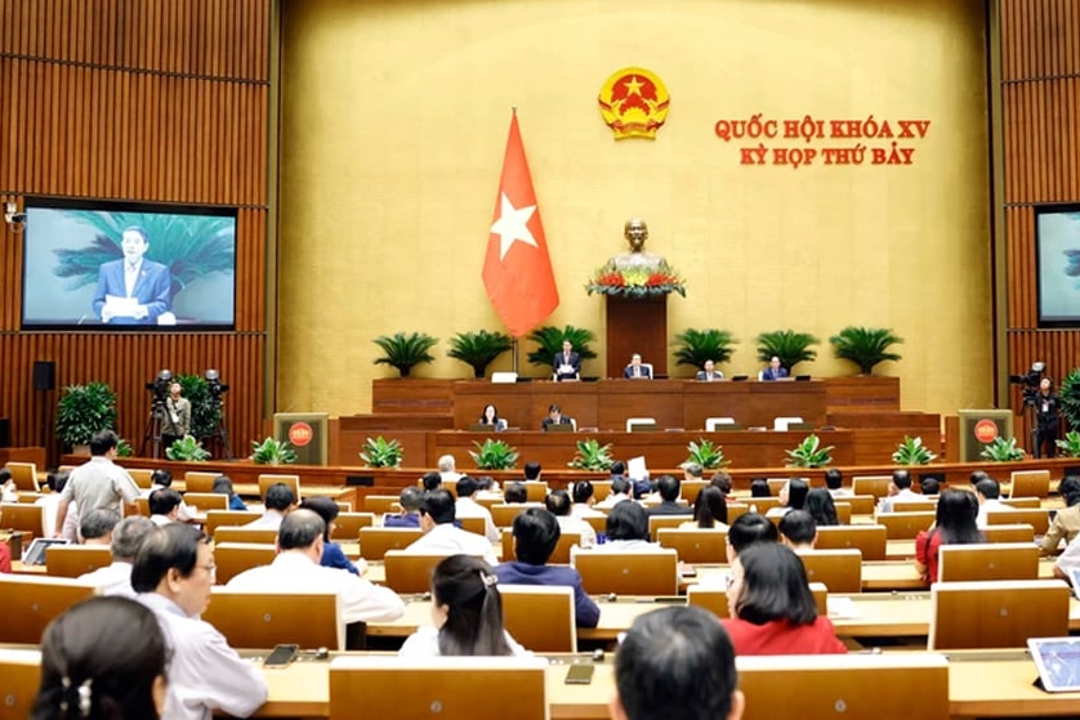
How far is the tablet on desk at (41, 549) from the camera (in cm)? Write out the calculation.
Edges: (24, 565), (58, 539)
Actual size ≈ 19.0 cm
Apparent size = √((58 − 24)² + (565 − 539)²) = 43 px
Focal length ≈ 1110 px
Distance from the camera = focal length × actual size / apparent size = 1110 × 19.0 / 43 = 490.5 cm
